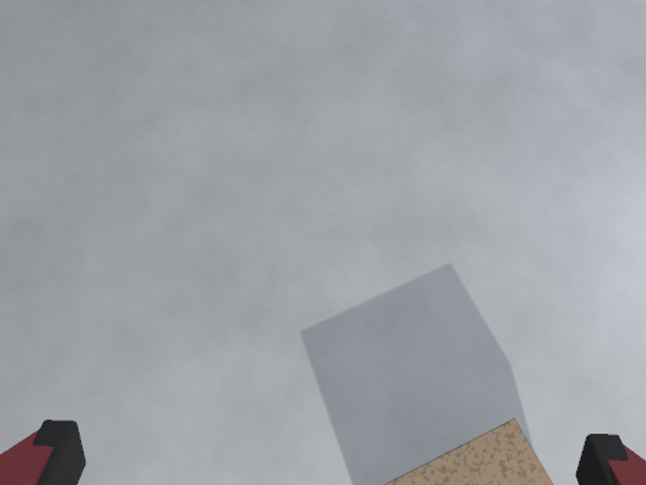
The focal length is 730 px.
Question: how far forward along the tool axis is point [37, 290] relative to the finger tips
A rough figure will do.
Answer: 279 millimeters

Question: In the direction the gripper is pointing, how far off is point [88, 98]? A rough figure will do.
Answer: 392 millimeters

Question: What is the lateral distance, with direction, from the gripper tips to point [88, 98]? A rough figure will do.
Answer: 173 millimeters left

Question: lateral offset of point [37, 290] from the end effector's fingertips. A rough figure will do.
Answer: 188 millimeters left

